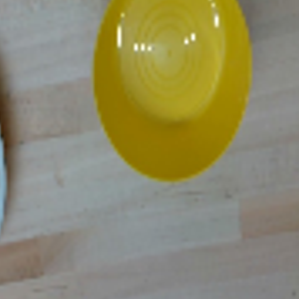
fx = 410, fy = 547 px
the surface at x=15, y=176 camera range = 0.360 m
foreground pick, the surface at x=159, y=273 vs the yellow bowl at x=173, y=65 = The yellow bowl at x=173, y=65
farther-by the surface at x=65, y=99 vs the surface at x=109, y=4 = 0.045 m
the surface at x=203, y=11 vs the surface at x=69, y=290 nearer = The surface at x=203, y=11
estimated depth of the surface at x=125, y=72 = 0.325 m
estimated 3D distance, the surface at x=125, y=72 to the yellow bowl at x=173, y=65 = 0.037 m
